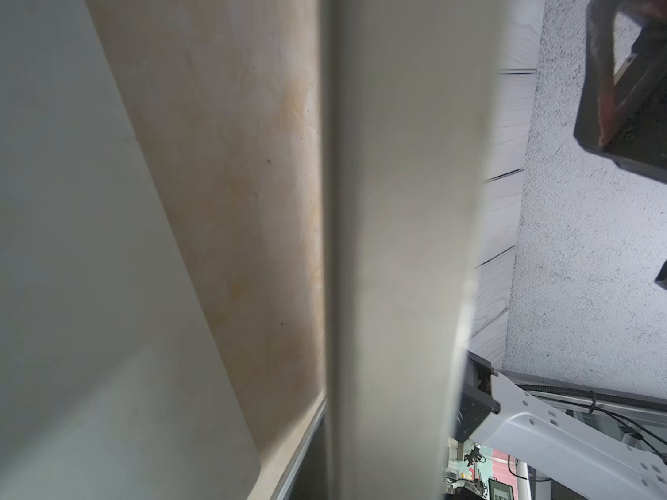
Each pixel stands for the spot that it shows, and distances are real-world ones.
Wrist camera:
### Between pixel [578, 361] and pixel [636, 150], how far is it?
approx 57.8 centimeters

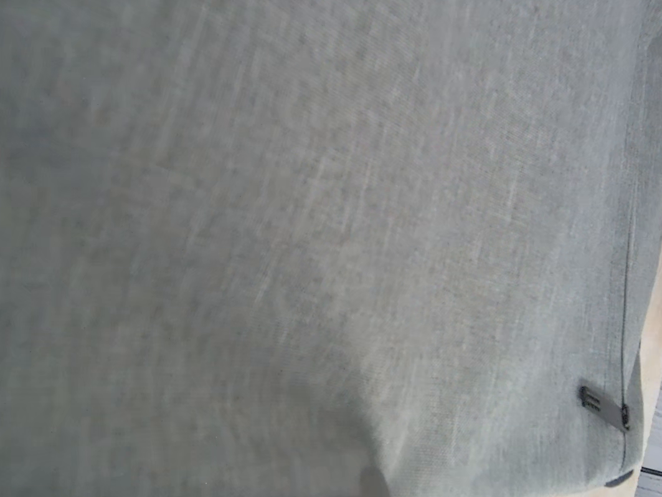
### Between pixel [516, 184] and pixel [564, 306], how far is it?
approx 6.3 centimeters

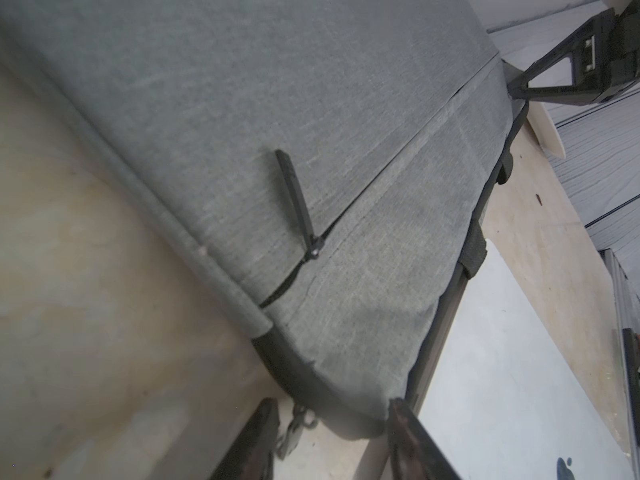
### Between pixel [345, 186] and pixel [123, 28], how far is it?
approx 7.6 centimeters

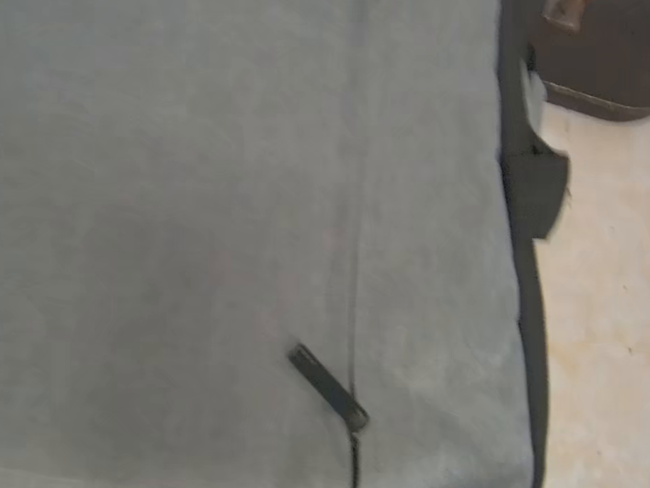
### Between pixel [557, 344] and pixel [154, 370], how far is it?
approx 26.4 centimeters

